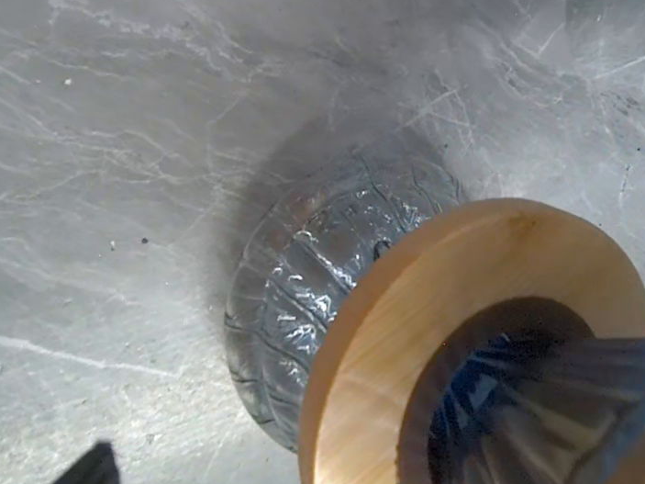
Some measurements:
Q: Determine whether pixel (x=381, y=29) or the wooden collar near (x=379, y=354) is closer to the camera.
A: wooden collar near (x=379, y=354)
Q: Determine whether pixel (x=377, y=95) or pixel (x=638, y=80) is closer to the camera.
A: pixel (x=377, y=95)
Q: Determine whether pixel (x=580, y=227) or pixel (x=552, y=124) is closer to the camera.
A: pixel (x=580, y=227)
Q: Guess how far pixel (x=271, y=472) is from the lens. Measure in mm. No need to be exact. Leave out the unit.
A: 268
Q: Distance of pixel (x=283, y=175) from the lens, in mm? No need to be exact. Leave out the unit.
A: 233
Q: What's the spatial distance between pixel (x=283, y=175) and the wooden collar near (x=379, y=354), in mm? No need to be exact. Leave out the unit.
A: 109
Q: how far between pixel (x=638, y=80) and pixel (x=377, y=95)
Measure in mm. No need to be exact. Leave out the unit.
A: 138
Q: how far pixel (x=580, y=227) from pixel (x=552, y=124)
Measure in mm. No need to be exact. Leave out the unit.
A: 132
